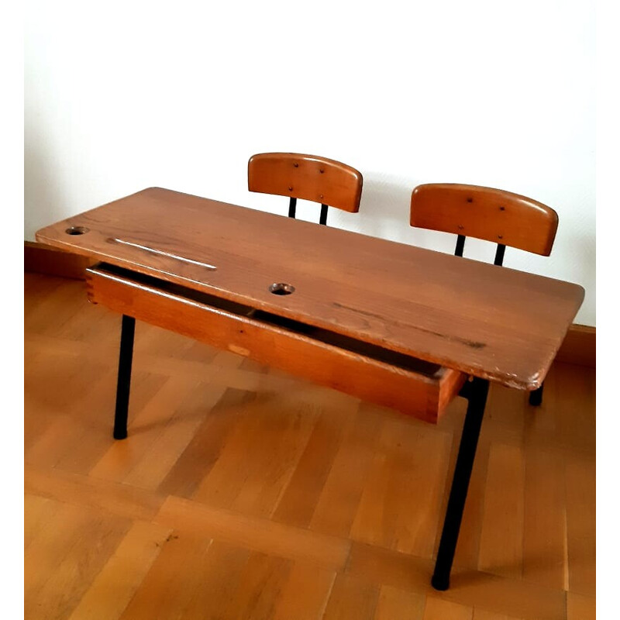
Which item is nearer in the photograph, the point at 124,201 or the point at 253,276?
the point at 253,276

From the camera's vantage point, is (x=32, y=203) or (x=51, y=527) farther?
(x=32, y=203)

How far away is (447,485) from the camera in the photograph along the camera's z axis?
6.31ft

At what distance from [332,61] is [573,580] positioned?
1.72 metres

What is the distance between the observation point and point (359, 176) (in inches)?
83.9

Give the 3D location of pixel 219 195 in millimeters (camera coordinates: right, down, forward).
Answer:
(-346, -439, 2705)

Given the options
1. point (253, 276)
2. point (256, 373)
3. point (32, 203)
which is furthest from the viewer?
point (32, 203)

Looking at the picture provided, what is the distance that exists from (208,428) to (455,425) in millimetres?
754

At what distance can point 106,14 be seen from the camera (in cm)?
256

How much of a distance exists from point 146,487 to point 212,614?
17.6 inches

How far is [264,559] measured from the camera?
65.7 inches

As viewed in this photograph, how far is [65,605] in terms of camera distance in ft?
5.00

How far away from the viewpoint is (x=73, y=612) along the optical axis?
1.51 m

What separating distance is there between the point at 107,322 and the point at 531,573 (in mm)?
1721

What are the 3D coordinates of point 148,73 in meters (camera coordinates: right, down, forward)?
(-0.60, -0.87, 2.60)

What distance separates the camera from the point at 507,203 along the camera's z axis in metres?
1.94

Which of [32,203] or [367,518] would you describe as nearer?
[367,518]

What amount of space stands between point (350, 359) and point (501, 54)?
4.24 ft

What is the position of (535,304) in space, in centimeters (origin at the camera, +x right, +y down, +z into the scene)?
(49, -1, 153)

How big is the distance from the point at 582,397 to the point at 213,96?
1.67 meters

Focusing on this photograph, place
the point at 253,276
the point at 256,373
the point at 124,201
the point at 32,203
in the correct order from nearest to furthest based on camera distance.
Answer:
the point at 253,276, the point at 124,201, the point at 256,373, the point at 32,203

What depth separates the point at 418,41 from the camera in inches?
88.8

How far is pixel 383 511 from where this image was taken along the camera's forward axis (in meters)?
1.83
